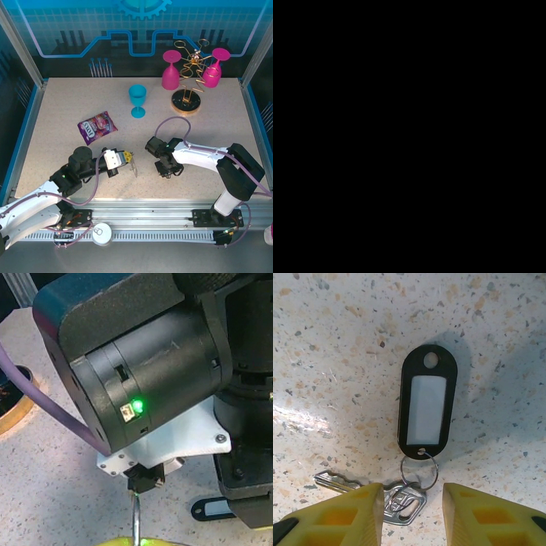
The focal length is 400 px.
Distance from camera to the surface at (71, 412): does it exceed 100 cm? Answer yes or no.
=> No.
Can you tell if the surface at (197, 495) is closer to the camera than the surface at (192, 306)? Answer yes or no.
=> No.
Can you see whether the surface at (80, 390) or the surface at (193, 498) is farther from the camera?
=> The surface at (193, 498).
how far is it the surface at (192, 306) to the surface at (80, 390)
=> 5.2 cm.
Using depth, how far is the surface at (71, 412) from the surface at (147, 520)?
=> 20.5 cm.
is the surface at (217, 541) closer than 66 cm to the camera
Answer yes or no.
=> Yes.
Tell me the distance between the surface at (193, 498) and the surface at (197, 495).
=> 0.5 cm.
